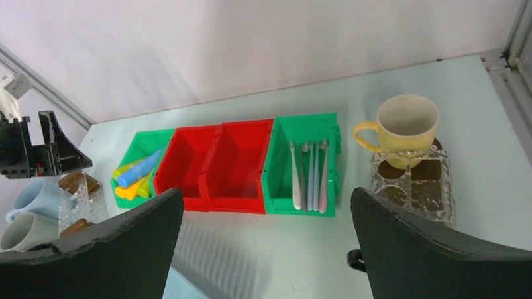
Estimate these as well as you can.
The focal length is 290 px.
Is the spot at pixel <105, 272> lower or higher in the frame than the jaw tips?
The spot at pixel <105, 272> is lower in the frame.

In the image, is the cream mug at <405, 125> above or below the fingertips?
The cream mug at <405, 125> appears above the fingertips in the image.

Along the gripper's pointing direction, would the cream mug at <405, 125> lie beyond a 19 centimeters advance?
Yep.

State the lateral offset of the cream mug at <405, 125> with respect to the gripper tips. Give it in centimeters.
Estimate: 22.0 centimeters to the right.

